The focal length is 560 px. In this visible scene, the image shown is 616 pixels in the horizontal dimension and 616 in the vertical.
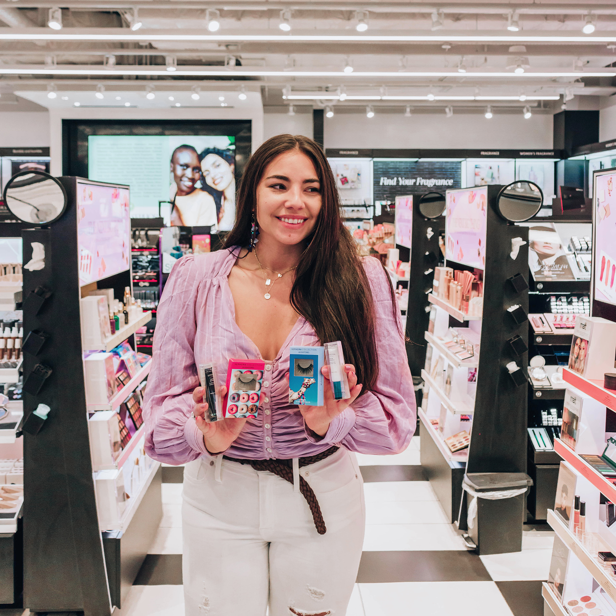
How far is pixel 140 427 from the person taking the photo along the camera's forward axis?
2887 millimetres

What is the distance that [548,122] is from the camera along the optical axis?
10422 millimetres

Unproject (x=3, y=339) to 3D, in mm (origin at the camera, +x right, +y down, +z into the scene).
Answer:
(-1286, 135, 2348)

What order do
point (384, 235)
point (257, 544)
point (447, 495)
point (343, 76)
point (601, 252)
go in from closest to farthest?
point (257, 544)
point (601, 252)
point (447, 495)
point (384, 235)
point (343, 76)

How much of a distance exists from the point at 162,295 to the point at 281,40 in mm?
5074

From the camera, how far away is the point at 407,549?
3.03m

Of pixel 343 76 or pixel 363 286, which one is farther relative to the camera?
pixel 343 76

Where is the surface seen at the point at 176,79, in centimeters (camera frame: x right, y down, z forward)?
(-202, -350, 853)

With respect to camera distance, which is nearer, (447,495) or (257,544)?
(257,544)

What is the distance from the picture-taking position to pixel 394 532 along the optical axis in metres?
3.22

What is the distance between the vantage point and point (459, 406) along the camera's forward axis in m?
3.23

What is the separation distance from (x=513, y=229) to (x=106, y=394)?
214 centimetres

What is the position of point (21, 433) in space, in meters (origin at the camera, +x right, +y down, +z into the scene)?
(-1.18, 0.52, 2.29)

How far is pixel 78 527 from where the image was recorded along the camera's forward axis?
233cm

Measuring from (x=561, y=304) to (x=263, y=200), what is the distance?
268 cm

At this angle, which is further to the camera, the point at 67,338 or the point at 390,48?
the point at 390,48

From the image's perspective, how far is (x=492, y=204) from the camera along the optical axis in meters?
2.88

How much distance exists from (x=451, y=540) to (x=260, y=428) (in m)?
2.30

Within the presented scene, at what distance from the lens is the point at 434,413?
13.0 ft

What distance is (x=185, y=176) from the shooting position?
9.84 meters

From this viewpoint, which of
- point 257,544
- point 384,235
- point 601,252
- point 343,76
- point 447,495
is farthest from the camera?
point 343,76

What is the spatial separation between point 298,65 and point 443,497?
727 cm

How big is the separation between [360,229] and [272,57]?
3.30 metres
